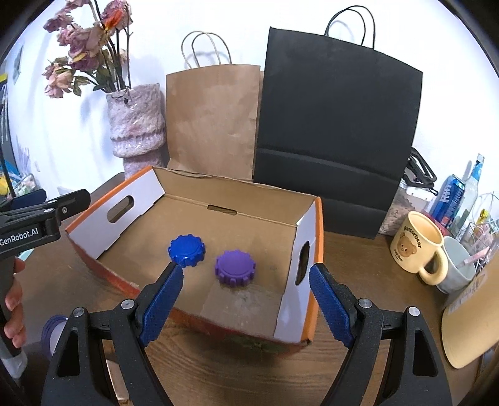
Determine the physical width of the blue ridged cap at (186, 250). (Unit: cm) Probably around 5.2 centimetres.
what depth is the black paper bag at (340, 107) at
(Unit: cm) 21.7 centimetres, roughly.
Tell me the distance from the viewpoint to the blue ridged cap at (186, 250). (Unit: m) That's 0.249 metres.
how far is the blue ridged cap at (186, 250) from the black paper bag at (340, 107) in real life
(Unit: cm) Close to 29.3 centimetres.
